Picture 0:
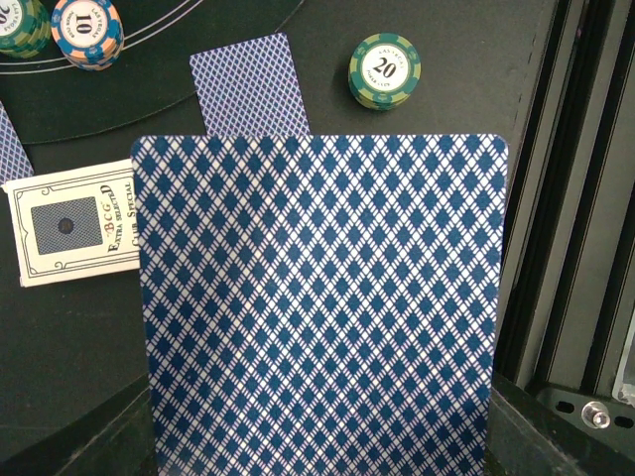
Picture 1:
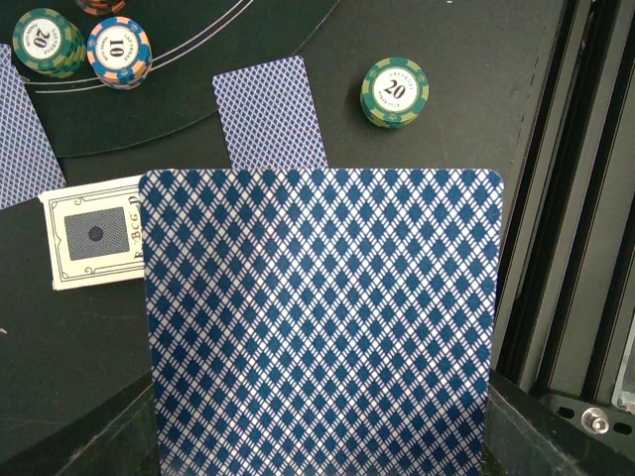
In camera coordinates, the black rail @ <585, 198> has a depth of 0.247 m.
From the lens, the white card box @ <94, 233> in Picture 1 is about 0.245 m away.
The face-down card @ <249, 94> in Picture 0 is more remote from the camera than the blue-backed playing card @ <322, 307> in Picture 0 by 0.173 m.
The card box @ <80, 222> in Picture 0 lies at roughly 0.228 m from the camera.
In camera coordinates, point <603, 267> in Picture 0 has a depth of 0.237 m.
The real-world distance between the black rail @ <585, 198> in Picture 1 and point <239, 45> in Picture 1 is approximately 0.247 m.
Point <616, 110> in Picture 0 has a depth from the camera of 0.232 m.
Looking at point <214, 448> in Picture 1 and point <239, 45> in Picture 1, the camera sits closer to point <214, 448> in Picture 1.
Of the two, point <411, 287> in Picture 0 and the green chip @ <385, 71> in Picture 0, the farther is the green chip @ <385, 71> in Picture 0.
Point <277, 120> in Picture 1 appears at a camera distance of 0.257 m.
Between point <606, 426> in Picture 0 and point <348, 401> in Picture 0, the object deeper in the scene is point <606, 426> in Picture 0.
